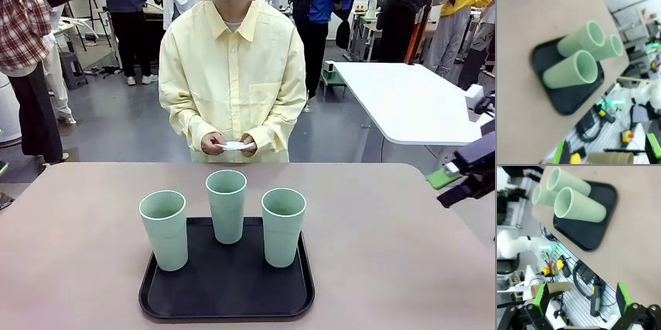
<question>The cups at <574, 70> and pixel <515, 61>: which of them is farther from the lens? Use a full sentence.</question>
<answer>Of the cups at <574, 70> and pixel <515, 61>, the more distant from the viewpoint is pixel <515, 61>.</answer>
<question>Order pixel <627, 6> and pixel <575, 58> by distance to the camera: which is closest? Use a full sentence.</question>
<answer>Of the two, pixel <627, 6> and pixel <575, 58>, the one nearest the camera is pixel <575, 58>.</answer>
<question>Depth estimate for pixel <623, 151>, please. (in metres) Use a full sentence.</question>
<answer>Pixel <623, 151> lies at roughly 0.639 m from the camera.</answer>
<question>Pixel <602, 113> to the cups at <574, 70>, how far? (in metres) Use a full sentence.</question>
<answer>distance from pixel <602, 113> to the cups at <574, 70> is roughly 0.552 m</answer>
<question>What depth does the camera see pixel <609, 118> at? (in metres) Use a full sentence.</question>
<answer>The depth of pixel <609, 118> is 0.862 m.</answer>
